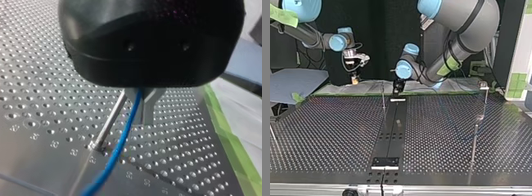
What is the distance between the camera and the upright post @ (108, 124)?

Roughly 249mm from the viewpoint.

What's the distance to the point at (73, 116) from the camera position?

287mm from the camera.

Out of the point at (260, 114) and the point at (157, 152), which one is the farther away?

I think the point at (260, 114).

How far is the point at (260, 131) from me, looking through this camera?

That's 586mm.

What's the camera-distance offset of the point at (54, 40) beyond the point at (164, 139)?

Approximately 118mm.

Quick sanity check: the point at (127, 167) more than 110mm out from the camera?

yes

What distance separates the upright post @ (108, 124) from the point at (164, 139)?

The distance is about 119mm.

